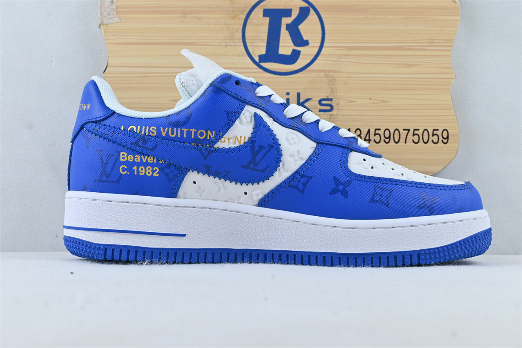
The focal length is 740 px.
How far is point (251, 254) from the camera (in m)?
0.509
